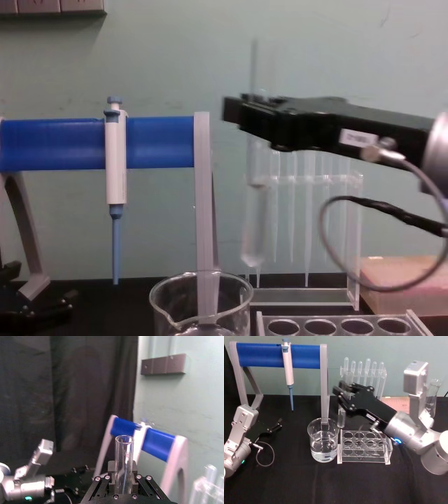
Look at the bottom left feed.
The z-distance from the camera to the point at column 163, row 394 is 31.7 inches.
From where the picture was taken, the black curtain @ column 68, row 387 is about 30.0 inches away.
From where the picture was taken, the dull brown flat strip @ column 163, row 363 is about 29.2 inches away.
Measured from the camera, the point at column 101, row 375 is 32.7 inches away.
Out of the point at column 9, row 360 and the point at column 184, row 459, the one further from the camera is the point at column 9, row 360.
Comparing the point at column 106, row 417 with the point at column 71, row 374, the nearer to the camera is the point at column 71, row 374.
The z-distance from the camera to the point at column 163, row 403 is 32.0 inches.
